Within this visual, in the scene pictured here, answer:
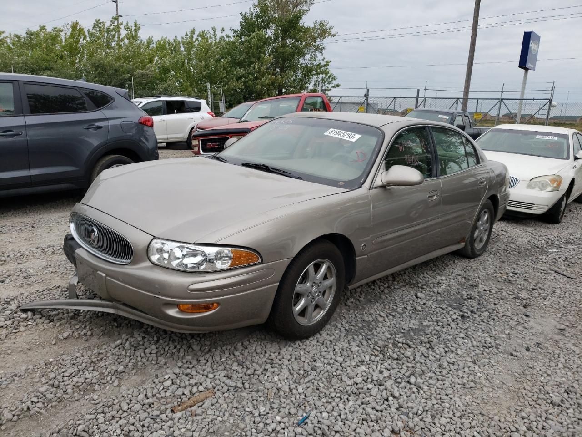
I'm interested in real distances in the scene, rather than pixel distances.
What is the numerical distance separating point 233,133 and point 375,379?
4.78m

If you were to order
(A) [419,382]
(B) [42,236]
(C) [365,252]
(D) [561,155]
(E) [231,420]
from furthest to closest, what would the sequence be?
1. (D) [561,155]
2. (B) [42,236]
3. (C) [365,252]
4. (A) [419,382]
5. (E) [231,420]

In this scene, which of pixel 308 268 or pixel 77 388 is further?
pixel 308 268

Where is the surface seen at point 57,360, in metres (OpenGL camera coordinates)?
(-1.41, -0.86, -2.79)

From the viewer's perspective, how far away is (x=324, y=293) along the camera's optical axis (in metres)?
3.28

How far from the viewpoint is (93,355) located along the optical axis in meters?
2.85

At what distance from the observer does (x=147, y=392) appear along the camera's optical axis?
2574 mm

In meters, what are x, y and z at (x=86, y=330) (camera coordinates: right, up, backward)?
(-1.38, -0.76, -3.11)

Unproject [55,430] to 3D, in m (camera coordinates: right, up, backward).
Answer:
(-1.16, -1.04, -2.26)

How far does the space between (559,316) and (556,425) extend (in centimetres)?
165

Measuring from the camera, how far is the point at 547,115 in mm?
22359

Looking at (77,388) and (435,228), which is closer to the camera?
(77,388)

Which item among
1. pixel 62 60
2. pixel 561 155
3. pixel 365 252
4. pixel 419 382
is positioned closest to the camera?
pixel 419 382

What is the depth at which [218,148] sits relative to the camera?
343 inches

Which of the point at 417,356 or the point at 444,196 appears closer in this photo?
the point at 417,356

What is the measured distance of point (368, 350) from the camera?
3182 mm

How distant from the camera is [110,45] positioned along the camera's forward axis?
3694 centimetres

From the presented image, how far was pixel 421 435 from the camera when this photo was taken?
243 centimetres

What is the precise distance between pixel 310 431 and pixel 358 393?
0.45 m

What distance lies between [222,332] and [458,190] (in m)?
2.65

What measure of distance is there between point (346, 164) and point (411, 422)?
1.92 meters

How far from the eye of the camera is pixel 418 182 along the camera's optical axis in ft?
11.4

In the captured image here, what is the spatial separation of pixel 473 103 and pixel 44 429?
25178 millimetres
